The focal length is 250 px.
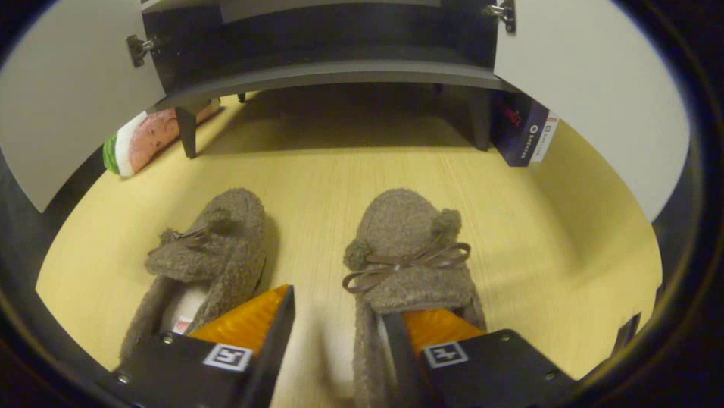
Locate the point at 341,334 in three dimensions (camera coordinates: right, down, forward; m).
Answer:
(-0.014, 0.121, 0.173)

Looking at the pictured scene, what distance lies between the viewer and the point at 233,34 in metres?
0.38

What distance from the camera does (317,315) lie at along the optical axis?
0.18 meters

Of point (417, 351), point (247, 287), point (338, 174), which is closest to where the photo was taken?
point (417, 351)

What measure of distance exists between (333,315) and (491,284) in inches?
5.83

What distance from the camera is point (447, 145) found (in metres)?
0.35

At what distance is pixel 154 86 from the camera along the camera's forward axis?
0.20 metres

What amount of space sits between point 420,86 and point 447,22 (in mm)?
208

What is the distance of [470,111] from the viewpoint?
0.31 m

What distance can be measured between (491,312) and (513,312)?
0.03 m

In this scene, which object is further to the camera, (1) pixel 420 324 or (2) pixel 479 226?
(2) pixel 479 226

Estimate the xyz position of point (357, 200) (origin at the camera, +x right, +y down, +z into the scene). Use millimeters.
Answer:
(-5, -4, 273)

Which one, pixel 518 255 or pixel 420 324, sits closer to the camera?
pixel 420 324

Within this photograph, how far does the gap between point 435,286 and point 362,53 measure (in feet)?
1.27

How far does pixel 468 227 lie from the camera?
0.24 metres

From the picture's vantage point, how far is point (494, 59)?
229mm

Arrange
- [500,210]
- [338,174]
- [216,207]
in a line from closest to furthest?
[216,207] < [500,210] < [338,174]

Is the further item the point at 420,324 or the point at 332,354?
the point at 332,354

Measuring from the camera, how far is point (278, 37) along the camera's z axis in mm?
409

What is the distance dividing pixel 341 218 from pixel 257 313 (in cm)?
15.9

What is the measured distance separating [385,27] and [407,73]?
0.33 meters

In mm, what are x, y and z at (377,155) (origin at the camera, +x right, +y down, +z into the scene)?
(22, -77, 331)

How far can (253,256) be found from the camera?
0.18 meters
